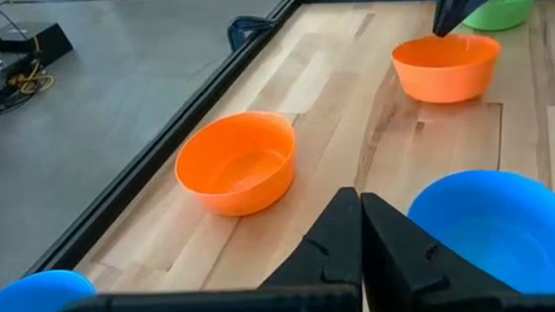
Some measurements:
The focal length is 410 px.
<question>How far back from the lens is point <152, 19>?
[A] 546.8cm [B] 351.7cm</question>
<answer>[B] 351.7cm</answer>
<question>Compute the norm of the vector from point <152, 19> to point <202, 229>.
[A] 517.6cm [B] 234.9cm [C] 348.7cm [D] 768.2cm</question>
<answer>[C] 348.7cm</answer>
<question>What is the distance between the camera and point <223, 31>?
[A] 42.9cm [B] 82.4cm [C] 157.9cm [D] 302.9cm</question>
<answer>[D] 302.9cm</answer>
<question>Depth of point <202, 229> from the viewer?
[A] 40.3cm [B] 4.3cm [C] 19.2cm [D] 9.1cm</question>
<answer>[A] 40.3cm</answer>
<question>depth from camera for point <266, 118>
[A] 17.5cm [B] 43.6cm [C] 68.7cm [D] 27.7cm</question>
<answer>[B] 43.6cm</answer>
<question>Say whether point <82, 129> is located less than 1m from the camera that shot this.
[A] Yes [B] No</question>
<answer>[B] No</answer>
